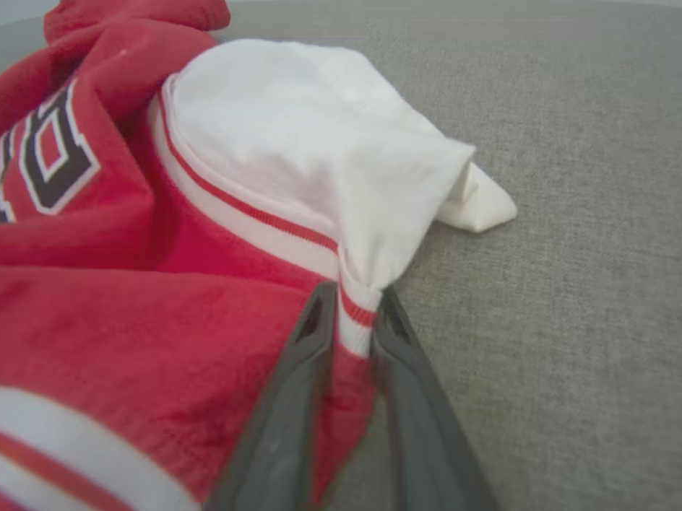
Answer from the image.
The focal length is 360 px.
How far apart, point to point, are the spot at (464, 330) and the spot at (372, 455), in m? Round it. -> Best guess: 0.04 m.
Work out how far the spot at (653, 387) is from the camera's viewpoint. (in m) Round it. -> Roughly 0.08 m.
I need the actual distance from the spot at (508, 368) to the spot at (513, 84), not the on-screen one. (in m) Round it. -> Best guess: 0.13 m.
Guess how far the spot at (635, 205) is from the lens. (in m) Round it. -> Around 0.11 m.
Estimate the distance from the camera to the spot at (513, 84). (in m) Round it. -> Maybe 0.15 m.
Not the pixel distance, the real one: how far is the spot at (653, 387) from the spot at (373, 100), in m? Round it. -> They're about 0.12 m apart.
hey which is further back, the spot at (373, 100) or the spot at (508, 368) -> Probably the spot at (373, 100).
